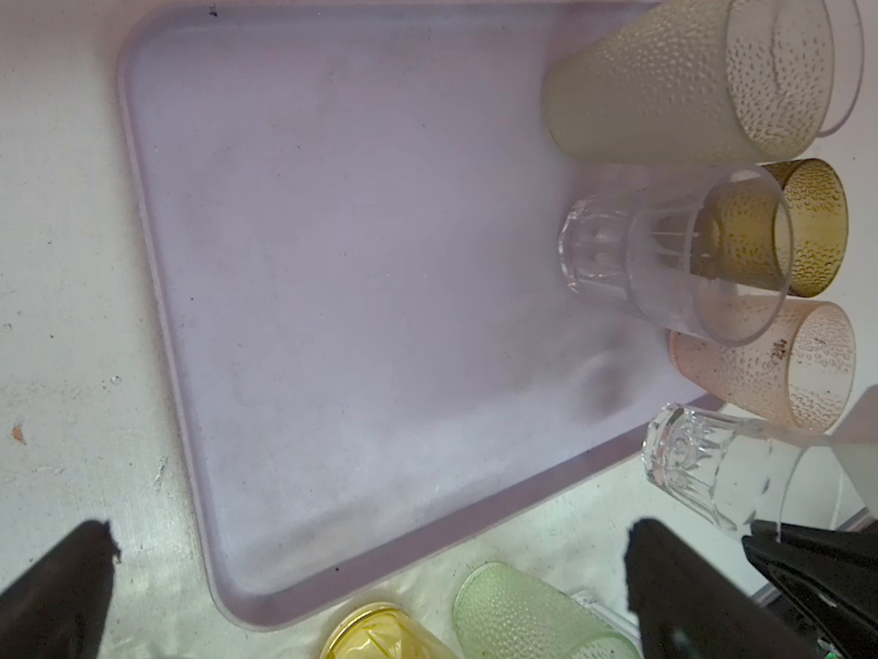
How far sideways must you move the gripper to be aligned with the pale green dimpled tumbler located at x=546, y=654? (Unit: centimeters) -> Right by 8.4 centimetres
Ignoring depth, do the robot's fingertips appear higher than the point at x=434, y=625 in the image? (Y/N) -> Y
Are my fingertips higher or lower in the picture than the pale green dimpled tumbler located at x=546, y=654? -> Higher
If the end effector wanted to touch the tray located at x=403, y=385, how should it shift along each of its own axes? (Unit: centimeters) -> Right by 2.0 centimetres, then down by 9.8 centimetres, then forward by 16.1 centimetres
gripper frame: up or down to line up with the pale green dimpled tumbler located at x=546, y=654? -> Down
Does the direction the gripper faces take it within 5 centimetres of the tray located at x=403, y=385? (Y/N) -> N
